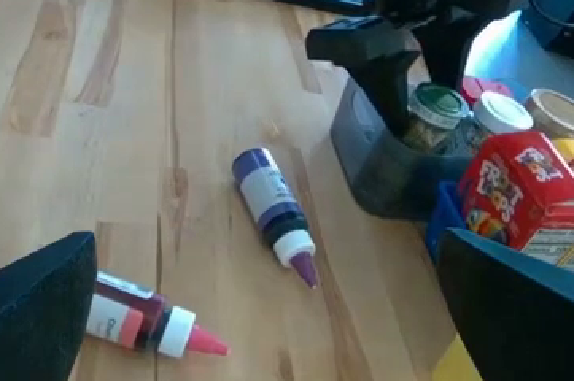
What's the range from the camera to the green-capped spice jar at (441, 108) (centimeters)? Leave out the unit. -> 39.2
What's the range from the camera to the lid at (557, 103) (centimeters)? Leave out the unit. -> 43.0
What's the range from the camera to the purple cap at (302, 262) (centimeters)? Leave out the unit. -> 36.4
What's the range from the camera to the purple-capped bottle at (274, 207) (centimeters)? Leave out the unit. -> 38.1
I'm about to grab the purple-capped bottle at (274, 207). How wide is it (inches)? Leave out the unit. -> 1.3
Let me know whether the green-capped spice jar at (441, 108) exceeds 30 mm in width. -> yes
